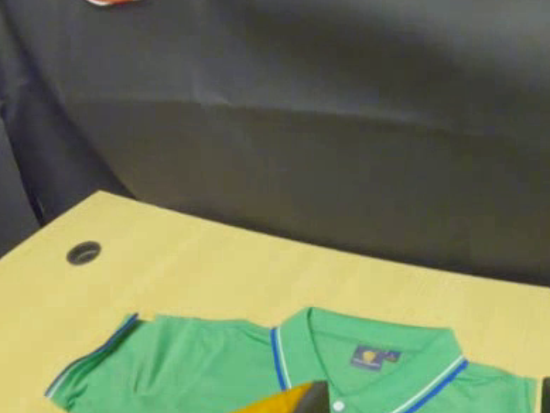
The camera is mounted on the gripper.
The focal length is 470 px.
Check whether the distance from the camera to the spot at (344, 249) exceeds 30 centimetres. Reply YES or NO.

YES

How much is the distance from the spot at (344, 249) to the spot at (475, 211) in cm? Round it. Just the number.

18

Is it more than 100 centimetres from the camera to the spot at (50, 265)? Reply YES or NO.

NO

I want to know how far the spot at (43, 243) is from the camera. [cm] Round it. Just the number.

68

